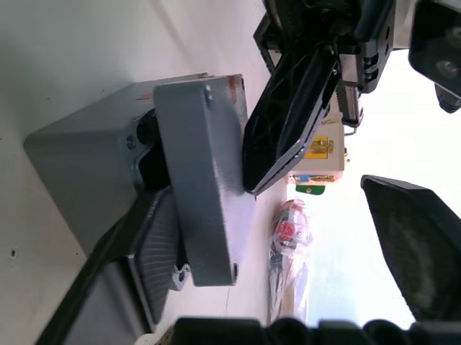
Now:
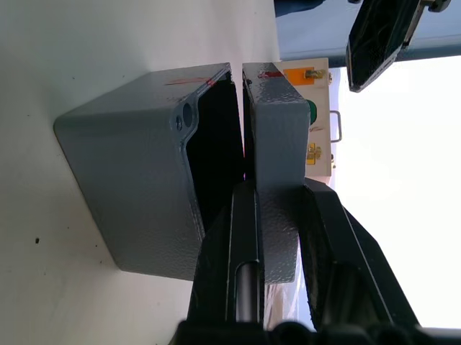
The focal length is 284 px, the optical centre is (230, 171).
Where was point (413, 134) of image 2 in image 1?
[439, 123]
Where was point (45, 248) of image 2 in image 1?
[22, 258]
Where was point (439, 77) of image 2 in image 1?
out of view
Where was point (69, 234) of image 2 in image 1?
[47, 244]
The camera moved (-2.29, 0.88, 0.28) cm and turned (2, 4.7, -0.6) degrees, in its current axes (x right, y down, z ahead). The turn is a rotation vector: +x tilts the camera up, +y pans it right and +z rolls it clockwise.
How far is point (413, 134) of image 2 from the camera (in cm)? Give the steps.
In image 1: (439, 123)
Lens distortion: small
Without the rotation = (439, 123) rotated by (-2, -4.7, 0.6) degrees = (405, 137)
Disparity in x = 405 − 413 = -8 px, too small to triangulate
Depth ≈ 84.9 cm
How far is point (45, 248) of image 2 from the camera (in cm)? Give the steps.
In image 1: (22, 258)
Lens distortion: small
Without the rotation = (22, 258) rotated by (-2, -4.7, 0.6) degrees = (-20, 273)
Disparity in x = -20 − 45 = -65 px
Pixels from centre = -20 − 230 = -250 px
Depth = (focal length × move right − pixels from centre × move ahead) / disparity = (284 × (-2.29) − (-250) × 0.28) / (-65) = (-650.36 − (-70)) / (-65) = -580.36 / (-65) = 8.9 cm
